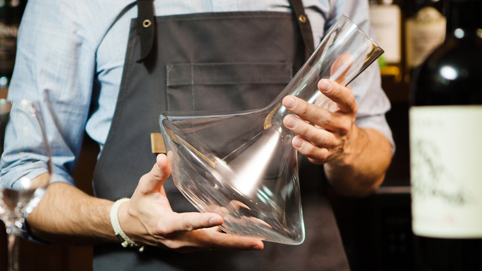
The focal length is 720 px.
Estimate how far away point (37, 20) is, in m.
1.012
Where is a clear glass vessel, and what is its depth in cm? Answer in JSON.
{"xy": [259, 146], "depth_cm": 82.2}
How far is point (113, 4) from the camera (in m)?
0.997
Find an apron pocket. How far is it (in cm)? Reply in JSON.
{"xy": [225, 86], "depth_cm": 99.8}
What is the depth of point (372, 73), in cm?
111.7
